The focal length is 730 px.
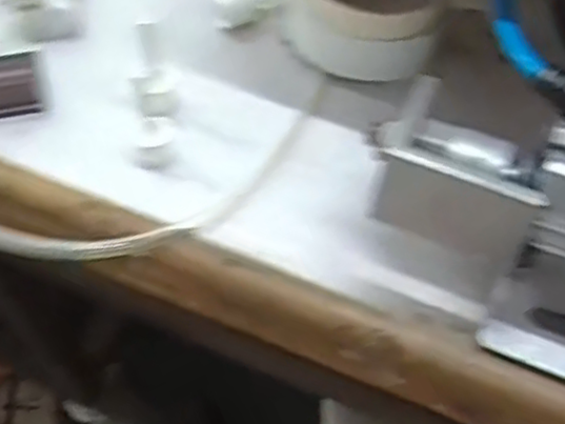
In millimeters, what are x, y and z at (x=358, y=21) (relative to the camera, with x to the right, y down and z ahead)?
(40, -101, 386)

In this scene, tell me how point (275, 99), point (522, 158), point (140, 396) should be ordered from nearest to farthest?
1. point (522, 158)
2. point (275, 99)
3. point (140, 396)

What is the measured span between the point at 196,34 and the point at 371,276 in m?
0.179

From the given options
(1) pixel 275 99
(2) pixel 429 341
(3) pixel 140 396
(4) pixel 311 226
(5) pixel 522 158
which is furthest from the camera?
(3) pixel 140 396

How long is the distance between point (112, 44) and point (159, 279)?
0.464ft

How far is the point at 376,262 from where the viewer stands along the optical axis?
0.358 m

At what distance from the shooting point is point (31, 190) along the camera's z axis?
14.36 inches

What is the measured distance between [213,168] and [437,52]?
0.145m

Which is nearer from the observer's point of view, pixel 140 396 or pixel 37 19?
pixel 37 19

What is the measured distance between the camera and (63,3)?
1.366 ft

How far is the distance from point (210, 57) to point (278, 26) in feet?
0.143

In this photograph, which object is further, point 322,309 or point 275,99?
point 275,99

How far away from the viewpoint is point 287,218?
1.206ft

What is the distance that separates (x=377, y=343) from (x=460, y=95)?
16.2 centimetres

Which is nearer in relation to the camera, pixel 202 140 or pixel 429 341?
pixel 429 341

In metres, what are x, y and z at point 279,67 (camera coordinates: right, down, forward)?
(-0.002, -0.082, 0.417)

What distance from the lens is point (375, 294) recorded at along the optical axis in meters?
0.349

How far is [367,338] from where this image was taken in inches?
13.12

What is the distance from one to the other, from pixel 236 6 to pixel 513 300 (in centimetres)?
23.1

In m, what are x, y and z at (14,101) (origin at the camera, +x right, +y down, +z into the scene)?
(-0.145, -0.060, 0.397)

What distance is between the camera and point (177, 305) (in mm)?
396

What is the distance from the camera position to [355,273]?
1.167 ft

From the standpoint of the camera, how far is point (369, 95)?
0.406m
